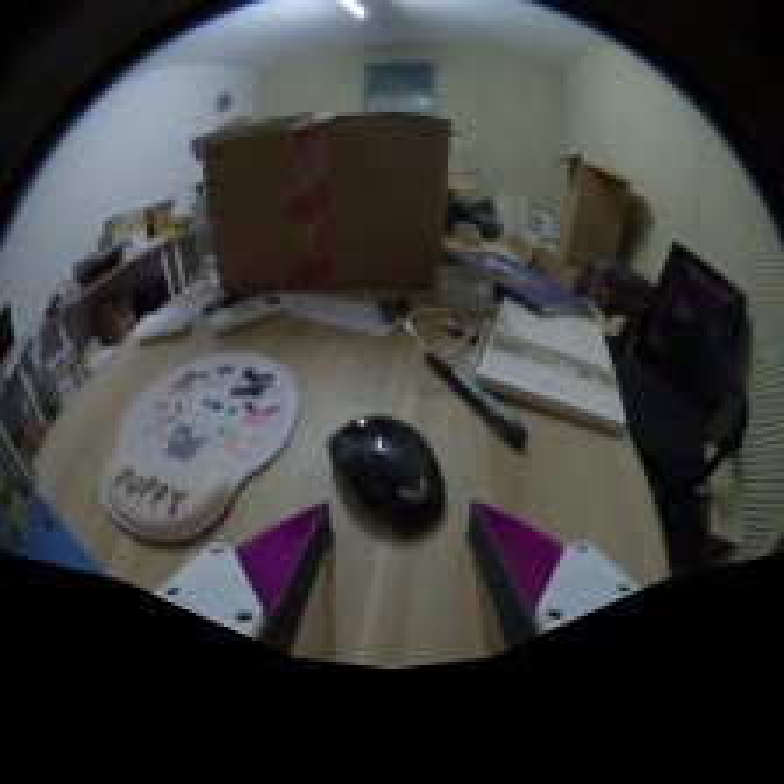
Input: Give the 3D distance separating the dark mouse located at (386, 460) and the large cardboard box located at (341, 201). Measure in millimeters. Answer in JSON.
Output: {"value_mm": 406}
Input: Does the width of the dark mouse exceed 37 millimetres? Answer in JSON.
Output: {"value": true}
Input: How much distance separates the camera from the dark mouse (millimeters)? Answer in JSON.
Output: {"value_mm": 203}
